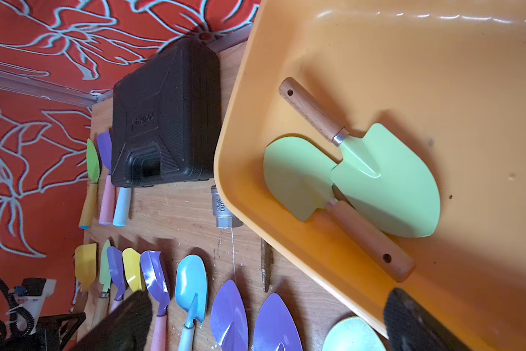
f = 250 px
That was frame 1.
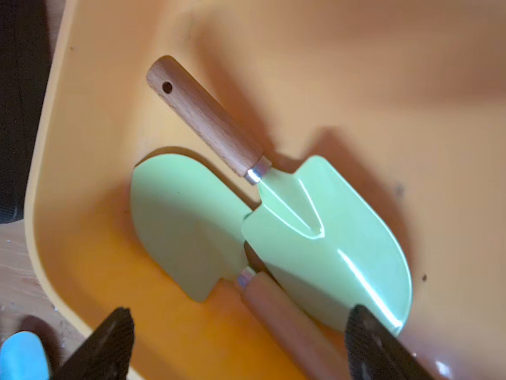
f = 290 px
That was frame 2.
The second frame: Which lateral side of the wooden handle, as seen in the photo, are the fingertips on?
right

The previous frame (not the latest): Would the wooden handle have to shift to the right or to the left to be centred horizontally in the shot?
left

